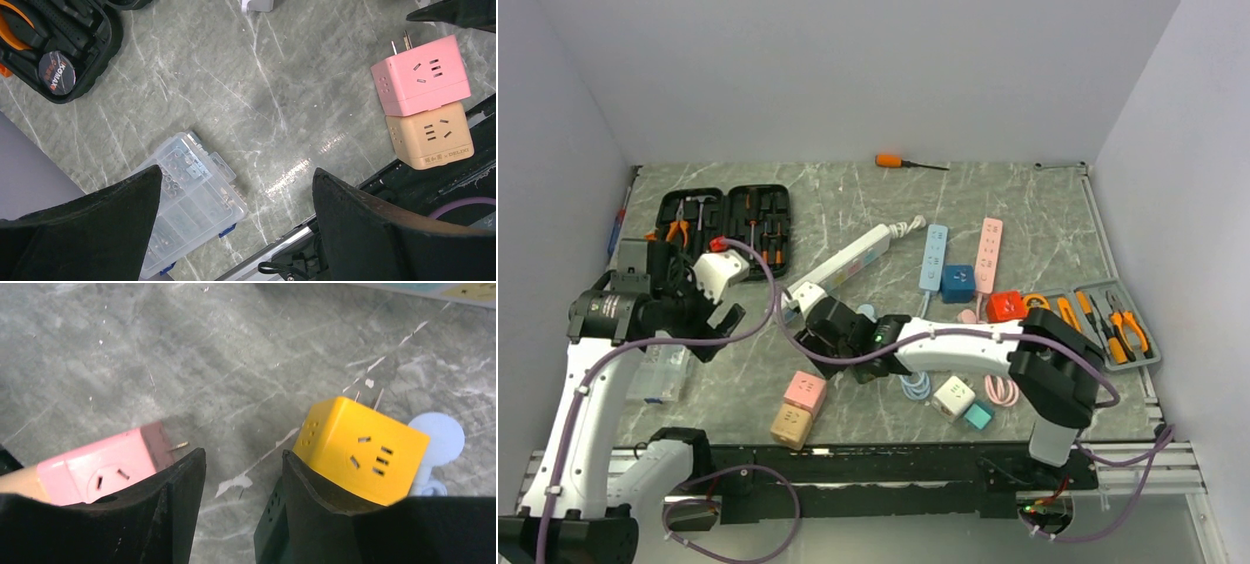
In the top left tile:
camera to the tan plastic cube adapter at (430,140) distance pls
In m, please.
0.247 m or so.
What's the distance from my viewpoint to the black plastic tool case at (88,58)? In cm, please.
Around 33.1 cm.
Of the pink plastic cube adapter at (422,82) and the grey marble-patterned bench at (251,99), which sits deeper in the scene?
It would be the grey marble-patterned bench.
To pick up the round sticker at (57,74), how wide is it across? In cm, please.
It measures about 5.3 cm.
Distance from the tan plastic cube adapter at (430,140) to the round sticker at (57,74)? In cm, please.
43.8 cm
